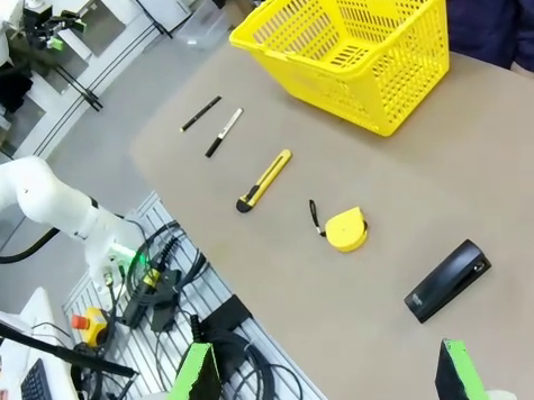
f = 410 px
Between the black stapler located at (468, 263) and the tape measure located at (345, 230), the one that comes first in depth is the black stapler.
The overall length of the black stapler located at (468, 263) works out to eleven centimetres.
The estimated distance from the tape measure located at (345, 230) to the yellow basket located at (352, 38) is forty-eight centimetres.
